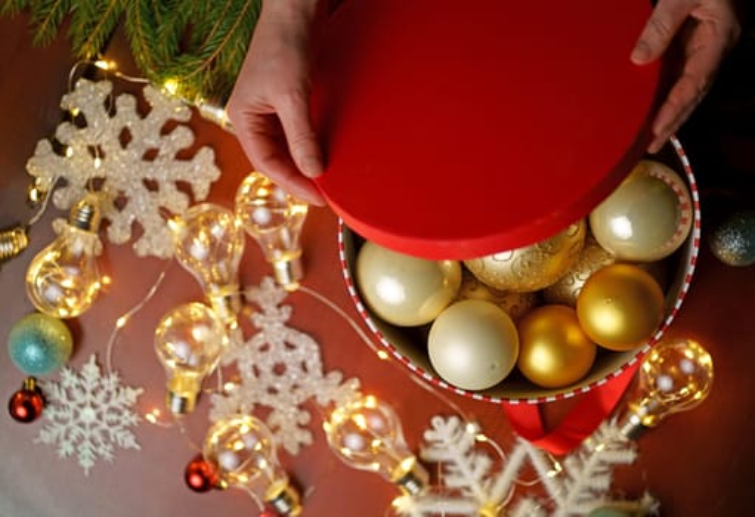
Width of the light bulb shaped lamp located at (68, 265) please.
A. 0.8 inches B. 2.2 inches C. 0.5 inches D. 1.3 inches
B

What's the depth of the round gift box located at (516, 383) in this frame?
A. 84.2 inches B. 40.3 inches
B

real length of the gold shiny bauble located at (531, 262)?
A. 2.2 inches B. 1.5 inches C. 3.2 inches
C

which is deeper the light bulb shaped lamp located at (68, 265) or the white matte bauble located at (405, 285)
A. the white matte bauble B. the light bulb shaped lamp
B

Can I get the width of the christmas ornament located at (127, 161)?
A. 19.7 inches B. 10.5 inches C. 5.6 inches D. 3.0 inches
C

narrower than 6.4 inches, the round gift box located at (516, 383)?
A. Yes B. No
B

